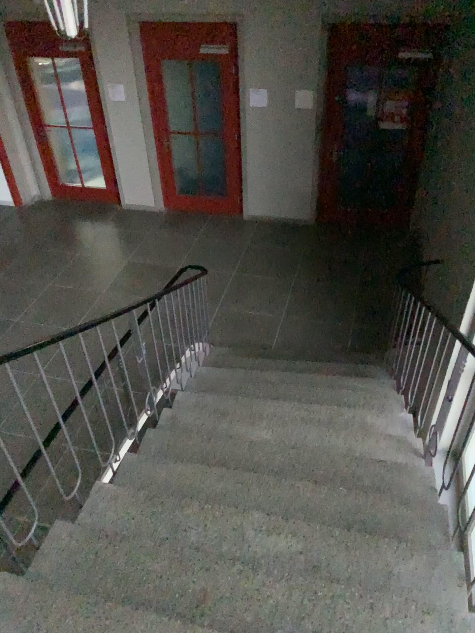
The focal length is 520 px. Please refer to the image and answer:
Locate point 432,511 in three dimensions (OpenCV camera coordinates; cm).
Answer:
(92, 94, 244)

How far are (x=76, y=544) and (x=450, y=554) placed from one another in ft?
5.00

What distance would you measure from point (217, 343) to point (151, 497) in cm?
253

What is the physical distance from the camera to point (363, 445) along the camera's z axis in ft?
10.1

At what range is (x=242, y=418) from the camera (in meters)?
3.38

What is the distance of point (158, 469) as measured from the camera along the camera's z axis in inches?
105

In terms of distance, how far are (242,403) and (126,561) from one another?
1.76 m

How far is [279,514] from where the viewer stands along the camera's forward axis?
233cm

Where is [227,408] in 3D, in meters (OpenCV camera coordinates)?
(-0.06, 0.66, 3.54)

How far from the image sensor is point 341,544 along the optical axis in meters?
2.15

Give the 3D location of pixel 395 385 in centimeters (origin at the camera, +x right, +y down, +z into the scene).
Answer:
(124, 59, 408)

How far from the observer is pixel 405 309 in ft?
14.0

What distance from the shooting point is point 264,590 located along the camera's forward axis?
6.13ft

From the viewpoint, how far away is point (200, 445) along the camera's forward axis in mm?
2967

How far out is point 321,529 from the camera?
2.24 metres

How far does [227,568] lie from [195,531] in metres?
0.26

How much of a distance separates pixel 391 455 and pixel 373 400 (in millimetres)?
843
